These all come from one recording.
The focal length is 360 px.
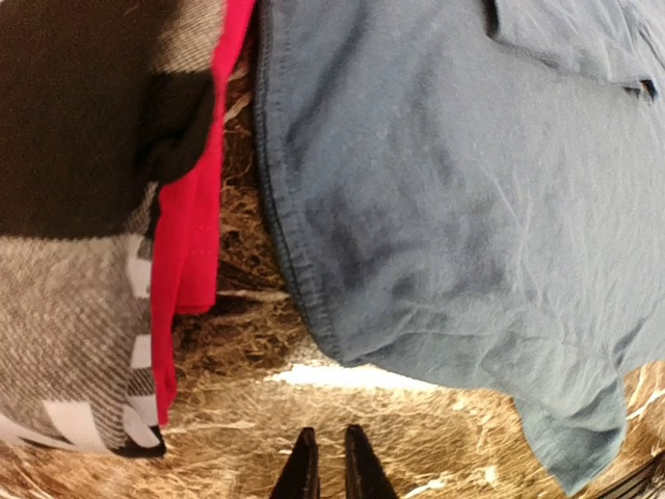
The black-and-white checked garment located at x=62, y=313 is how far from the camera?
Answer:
Approx. 3.5 cm.
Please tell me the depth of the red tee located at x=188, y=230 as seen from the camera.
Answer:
Approx. 8.4 cm.
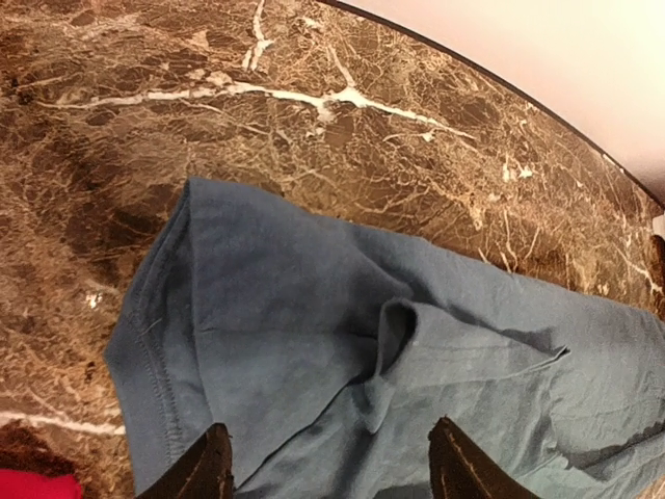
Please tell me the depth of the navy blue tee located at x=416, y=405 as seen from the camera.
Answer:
Approx. 17.4 cm.
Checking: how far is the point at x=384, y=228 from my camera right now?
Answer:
Approx. 20.2 cm.
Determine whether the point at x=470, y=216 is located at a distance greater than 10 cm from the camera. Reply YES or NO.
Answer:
YES.
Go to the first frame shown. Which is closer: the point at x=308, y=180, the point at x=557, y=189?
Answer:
The point at x=308, y=180.
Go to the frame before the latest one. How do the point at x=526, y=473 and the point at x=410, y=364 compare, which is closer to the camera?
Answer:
The point at x=410, y=364.
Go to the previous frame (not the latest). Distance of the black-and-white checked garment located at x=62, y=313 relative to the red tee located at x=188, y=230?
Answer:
Approx. 5.1 cm.
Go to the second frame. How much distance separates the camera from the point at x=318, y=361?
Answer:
Approx. 15.4 cm.
